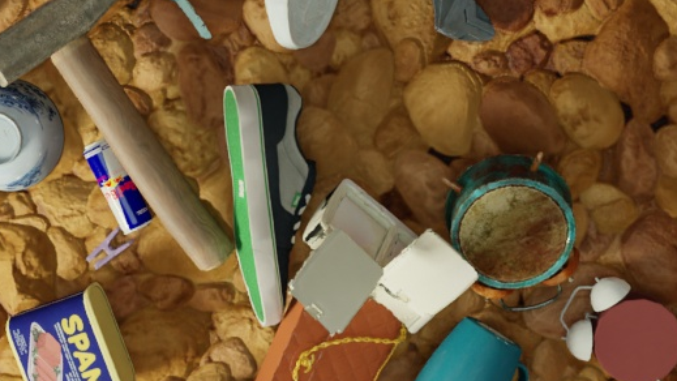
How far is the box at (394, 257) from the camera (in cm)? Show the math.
Edges: (314, 215), (453, 302)
True span ≈ 14.7 cm
Span in the image = sqrt((453 - 314)^2 + (302 - 215)^2) = 164 px
Focal length ≈ 1200 px
Depth = focal length * true span / span in the image = 1200 * 14.7 / 164 = 107.6 cm
